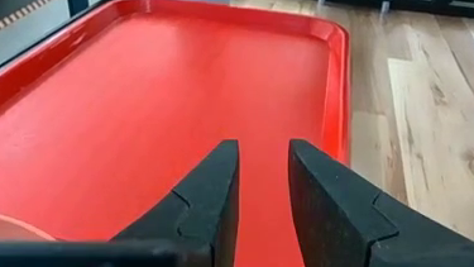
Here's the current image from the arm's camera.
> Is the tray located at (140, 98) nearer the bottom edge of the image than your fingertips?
no
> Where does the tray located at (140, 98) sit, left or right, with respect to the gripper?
left
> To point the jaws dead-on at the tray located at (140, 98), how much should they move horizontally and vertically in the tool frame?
10.5 cm left / 10.2 cm down
